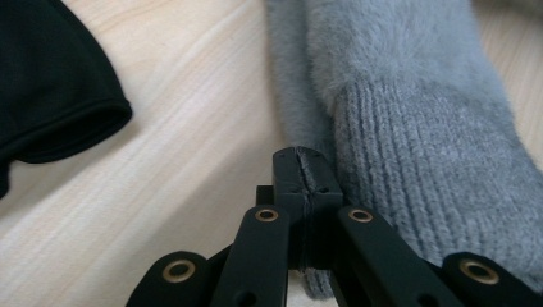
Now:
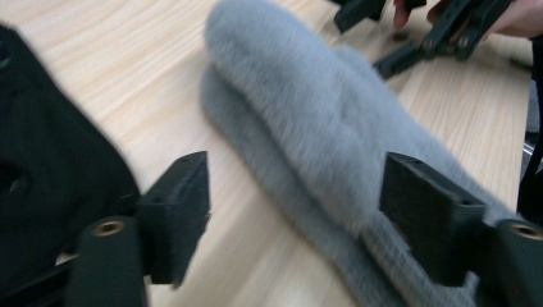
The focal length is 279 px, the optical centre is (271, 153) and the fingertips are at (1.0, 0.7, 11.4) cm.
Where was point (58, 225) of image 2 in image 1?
[8, 116]
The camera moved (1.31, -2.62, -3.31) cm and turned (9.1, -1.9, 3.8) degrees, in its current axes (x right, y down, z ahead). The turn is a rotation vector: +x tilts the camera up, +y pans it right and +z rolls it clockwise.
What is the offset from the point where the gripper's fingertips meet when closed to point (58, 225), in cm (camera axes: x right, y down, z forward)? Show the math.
Same point in image 1: (8, 116)
Lens distortion: small
Without the rotation = (8, 116) rotated by (-9.1, 1.9, -3.8) degrees = (25, 178)
Disparity in y = 178 - 225 = -47 px
Pixels from centre = 178 - 153 = 25 px
Depth = (focal length · move down - pixels from centre · move ahead) / disparity = (279 · (-2.62) - 25 · (-3.31)) / (-47) = (-730.98 - (-82.75)) / (-47) = -648.23 / (-47) = 13.8 cm
Right of the camera ≈ -10.7 cm
Down from the camera ≈ 3.6 cm
Offset = (right, down, depth) - fingertips = (-10.7, 3.6, 13.8) - (1.0, 0.7, 11.4) = (-11.7, 2.9, 2.4) cm
Is that point where the fingertips would close? no
